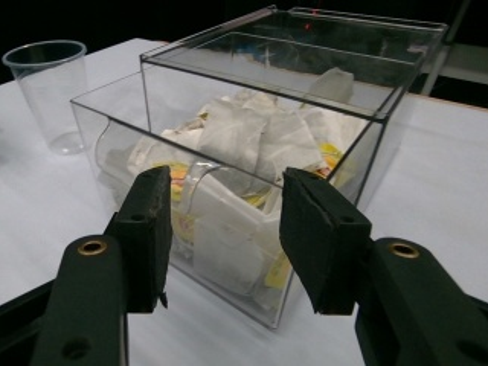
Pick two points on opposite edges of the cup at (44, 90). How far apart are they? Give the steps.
Real size ≈ 9.2 cm
Edges: (44, 41), (44, 139)
Size in pixels = 139 - 41 = 98 px
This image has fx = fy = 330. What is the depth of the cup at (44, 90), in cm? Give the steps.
Depth = focal length × real size / size in pixels = 330 × 9.2 / 98 = 31.0 cm
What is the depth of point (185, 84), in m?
0.215
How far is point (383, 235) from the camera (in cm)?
23.8
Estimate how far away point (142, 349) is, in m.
0.180
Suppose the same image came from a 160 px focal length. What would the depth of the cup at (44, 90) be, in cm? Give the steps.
Depth = focal length × real size / size in pixels = 160 × 9.2 / 98 = 15.0 cm
